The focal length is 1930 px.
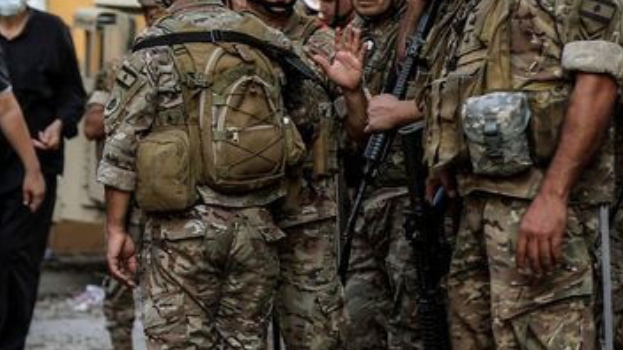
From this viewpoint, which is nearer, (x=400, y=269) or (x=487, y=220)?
(x=487, y=220)

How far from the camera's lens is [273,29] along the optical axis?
6383 millimetres

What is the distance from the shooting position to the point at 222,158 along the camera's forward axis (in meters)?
6.10

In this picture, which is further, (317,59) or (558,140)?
(317,59)

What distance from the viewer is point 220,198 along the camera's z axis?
20.2 feet

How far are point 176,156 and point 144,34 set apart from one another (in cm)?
44

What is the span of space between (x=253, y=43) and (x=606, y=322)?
144 cm

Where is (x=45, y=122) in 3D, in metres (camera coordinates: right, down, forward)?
(-1.40, -0.27, 10.15)

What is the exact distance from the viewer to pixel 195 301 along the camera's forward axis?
615 centimetres

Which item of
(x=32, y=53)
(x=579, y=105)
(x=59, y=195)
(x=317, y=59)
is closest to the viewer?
(x=579, y=105)

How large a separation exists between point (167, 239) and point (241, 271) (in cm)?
26

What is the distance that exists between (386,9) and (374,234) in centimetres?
90

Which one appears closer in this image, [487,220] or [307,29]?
[487,220]

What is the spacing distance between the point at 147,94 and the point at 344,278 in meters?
1.28

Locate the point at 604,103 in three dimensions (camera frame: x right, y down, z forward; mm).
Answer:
(809, -198, 5303)

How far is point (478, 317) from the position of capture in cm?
565

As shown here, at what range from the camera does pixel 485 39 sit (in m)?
5.55

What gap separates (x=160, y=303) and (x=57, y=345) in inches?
210

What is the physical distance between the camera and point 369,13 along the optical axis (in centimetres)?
727

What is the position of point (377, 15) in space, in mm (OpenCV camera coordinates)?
(251, -605, 7270)

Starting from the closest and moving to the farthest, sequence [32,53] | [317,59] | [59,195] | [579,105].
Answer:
[579,105] < [317,59] < [32,53] < [59,195]

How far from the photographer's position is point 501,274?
5422mm

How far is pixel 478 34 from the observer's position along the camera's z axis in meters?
5.59
